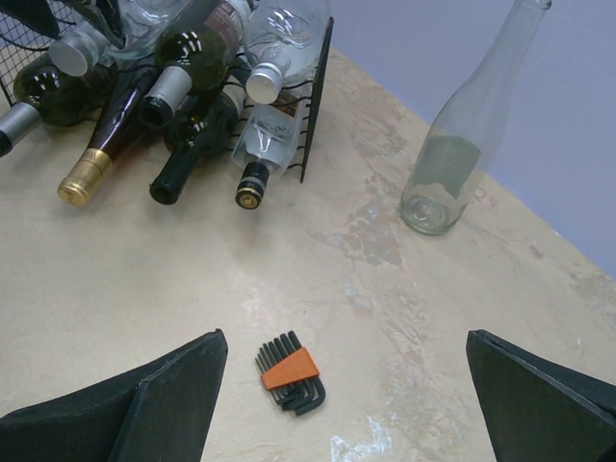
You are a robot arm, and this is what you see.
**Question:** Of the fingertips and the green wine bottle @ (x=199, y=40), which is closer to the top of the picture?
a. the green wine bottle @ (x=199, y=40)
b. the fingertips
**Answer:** a. the green wine bottle @ (x=199, y=40)

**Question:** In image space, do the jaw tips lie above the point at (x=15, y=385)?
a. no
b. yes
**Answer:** b. yes

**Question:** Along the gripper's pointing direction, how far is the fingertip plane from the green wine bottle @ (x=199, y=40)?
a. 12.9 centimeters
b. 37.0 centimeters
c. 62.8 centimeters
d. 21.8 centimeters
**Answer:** b. 37.0 centimeters

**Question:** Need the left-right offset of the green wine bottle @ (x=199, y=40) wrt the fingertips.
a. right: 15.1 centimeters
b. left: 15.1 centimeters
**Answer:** b. left: 15.1 centimeters

